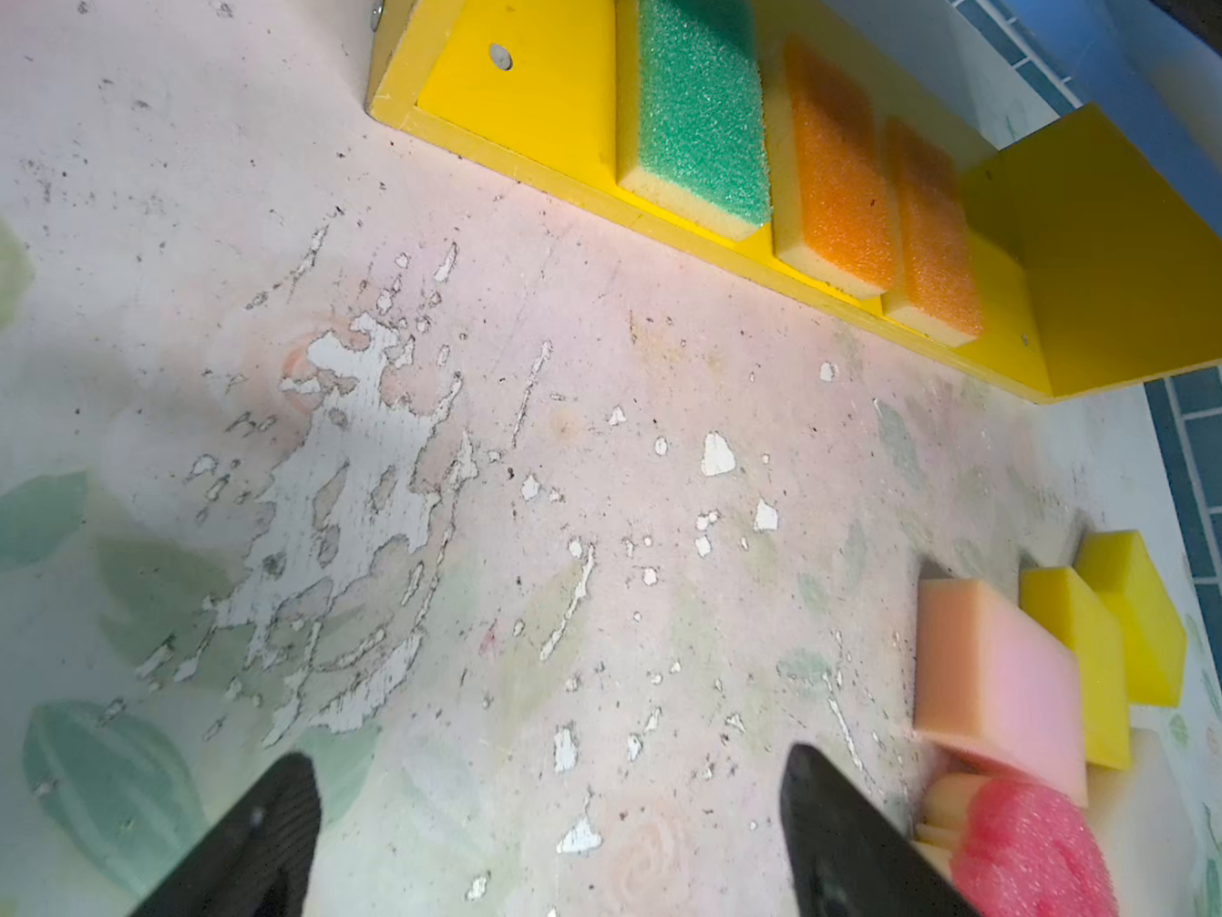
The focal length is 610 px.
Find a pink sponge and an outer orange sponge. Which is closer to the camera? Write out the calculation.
Pink sponge: at (1007, 839), depth ≈ 25.5 cm
Outer orange sponge: at (934, 299), depth ≈ 33.2 cm
Comparison: 25.5 < 33.2
Answer: pink sponge
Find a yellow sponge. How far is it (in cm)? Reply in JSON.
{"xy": [1116, 569], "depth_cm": 40.9}
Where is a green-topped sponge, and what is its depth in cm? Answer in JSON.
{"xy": [691, 151], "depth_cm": 24.3}
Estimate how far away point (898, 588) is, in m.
0.31
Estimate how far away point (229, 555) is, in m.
0.16
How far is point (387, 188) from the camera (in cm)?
20.6
